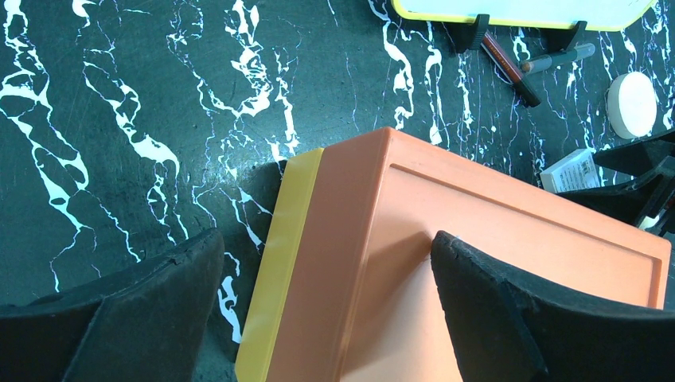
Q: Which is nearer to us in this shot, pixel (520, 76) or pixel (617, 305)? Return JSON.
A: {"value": "pixel (617, 305)"}
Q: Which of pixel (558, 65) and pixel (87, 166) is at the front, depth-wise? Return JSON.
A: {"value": "pixel (87, 166)"}
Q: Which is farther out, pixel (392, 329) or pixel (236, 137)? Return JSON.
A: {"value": "pixel (236, 137)"}
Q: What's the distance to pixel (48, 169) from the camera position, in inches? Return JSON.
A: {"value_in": 8.3}
